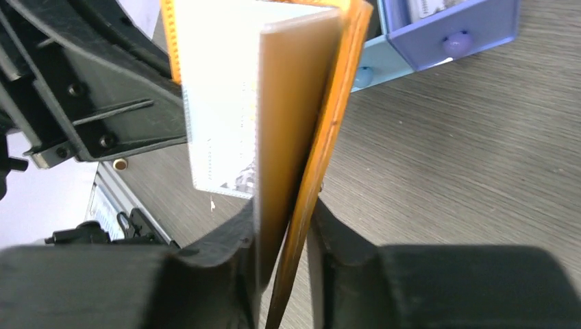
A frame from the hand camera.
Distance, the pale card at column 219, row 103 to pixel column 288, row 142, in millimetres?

That's roughly 68 millimetres.

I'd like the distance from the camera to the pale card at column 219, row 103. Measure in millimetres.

It's roughly 137 millimetres from the lens.

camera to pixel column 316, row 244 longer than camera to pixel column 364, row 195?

no

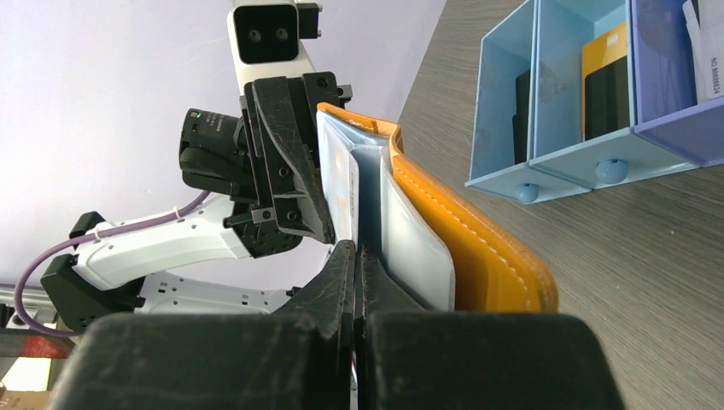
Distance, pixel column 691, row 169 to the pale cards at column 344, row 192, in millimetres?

That's roughly 252 millimetres.

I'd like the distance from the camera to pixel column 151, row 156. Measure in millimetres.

It's roughly 695 millimetres from the lens.

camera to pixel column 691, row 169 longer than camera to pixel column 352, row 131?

yes

